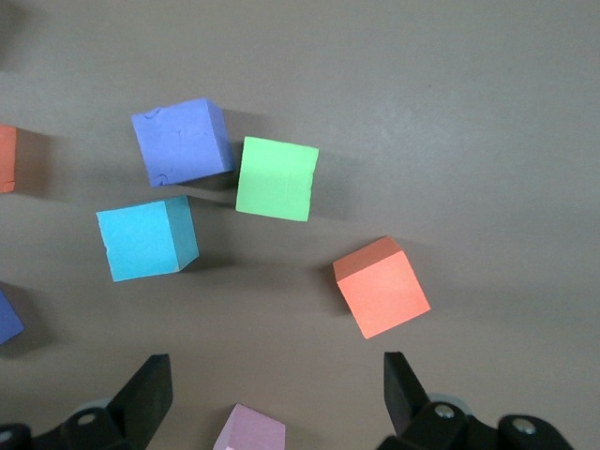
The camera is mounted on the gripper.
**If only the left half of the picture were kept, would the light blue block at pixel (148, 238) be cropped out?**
no

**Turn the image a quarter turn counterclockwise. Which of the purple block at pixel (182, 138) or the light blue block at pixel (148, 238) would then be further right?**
the light blue block

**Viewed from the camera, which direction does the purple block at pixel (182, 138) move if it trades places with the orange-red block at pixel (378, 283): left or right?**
right

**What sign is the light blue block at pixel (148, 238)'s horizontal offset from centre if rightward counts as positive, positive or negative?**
negative

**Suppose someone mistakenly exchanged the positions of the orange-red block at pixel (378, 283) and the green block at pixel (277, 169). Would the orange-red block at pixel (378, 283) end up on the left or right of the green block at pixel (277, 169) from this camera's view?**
left

